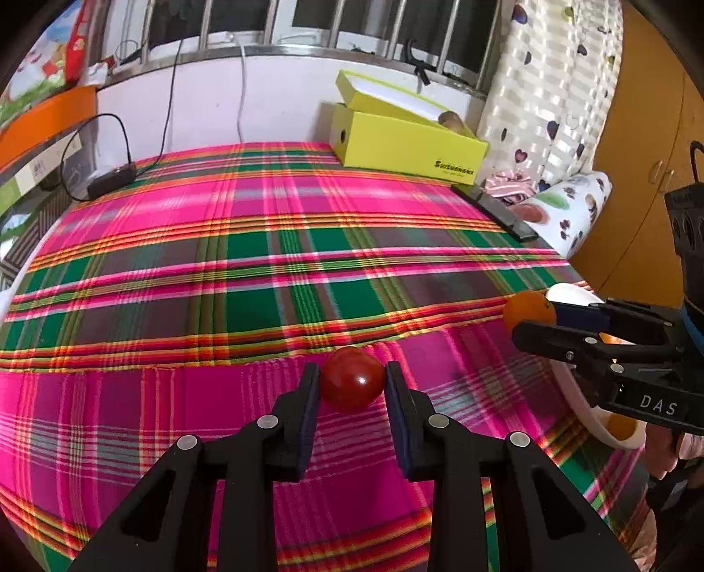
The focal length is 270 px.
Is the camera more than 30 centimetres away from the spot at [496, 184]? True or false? True.
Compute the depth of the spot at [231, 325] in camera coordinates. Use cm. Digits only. 16.3
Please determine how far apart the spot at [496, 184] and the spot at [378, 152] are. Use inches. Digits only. 17.6
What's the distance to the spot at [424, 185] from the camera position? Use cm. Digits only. 40.0
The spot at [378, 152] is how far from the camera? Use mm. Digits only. 390
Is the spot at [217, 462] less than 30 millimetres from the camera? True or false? False.
